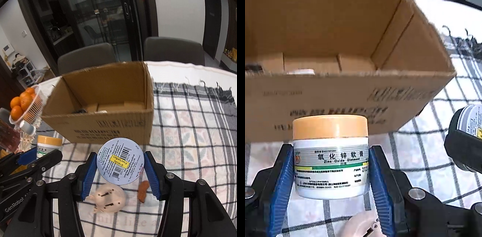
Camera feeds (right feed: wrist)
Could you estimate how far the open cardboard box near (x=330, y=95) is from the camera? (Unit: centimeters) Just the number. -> 19.2
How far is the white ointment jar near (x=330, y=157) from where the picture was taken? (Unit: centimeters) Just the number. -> 10.5
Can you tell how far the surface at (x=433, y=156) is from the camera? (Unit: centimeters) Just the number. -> 34.9
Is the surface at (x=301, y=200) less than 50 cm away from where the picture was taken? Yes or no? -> Yes.
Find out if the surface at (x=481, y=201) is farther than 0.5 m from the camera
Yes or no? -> No.
